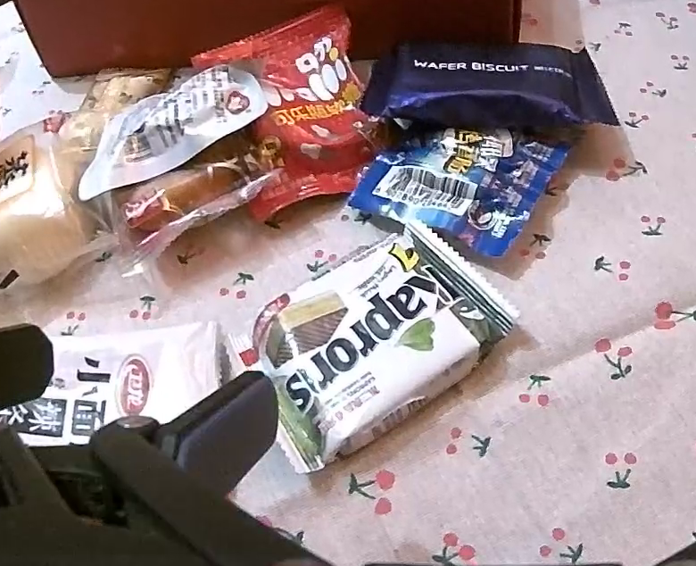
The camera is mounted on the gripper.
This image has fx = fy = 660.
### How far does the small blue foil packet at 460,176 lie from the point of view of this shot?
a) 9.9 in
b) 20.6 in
a) 9.9 in

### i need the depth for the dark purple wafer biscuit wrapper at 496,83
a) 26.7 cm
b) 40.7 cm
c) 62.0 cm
a) 26.7 cm

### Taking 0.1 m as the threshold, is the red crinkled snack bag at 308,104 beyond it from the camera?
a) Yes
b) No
a) Yes

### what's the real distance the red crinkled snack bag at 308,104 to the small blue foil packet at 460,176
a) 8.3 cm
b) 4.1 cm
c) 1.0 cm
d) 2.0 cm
a) 8.3 cm

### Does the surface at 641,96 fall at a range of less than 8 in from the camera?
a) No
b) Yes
a) No

